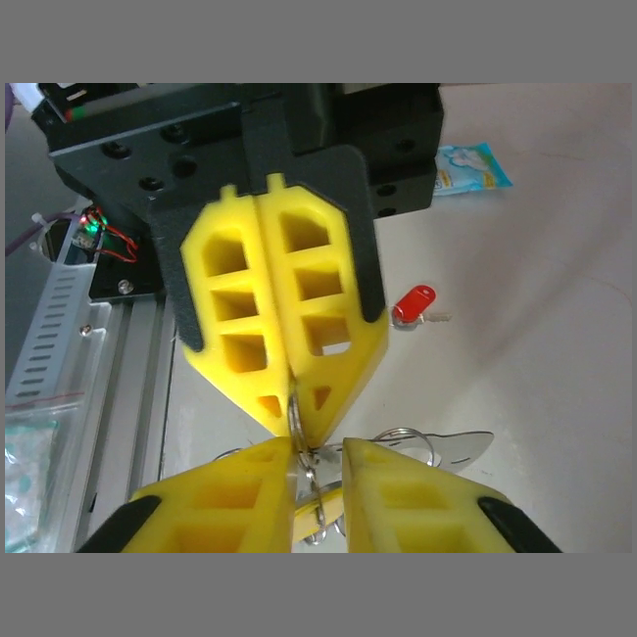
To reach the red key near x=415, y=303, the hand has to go right.
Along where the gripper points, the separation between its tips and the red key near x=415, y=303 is 246 millimetres.
